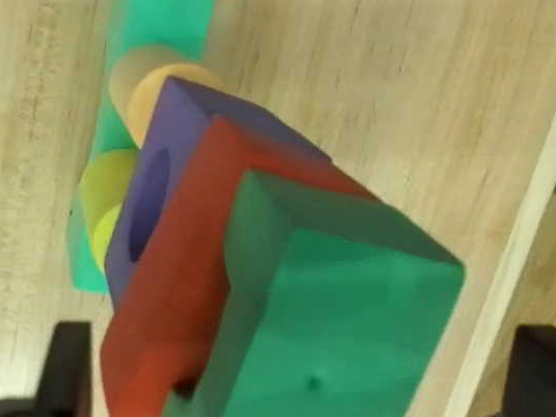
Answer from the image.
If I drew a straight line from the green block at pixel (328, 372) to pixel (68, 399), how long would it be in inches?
2.3 inches
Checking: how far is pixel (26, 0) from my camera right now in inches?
15.4 inches
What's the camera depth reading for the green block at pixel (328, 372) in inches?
6.1 inches
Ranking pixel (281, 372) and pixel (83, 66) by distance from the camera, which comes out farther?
pixel (83, 66)
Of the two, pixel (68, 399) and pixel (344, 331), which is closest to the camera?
pixel (68, 399)
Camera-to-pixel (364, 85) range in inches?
18.3 inches
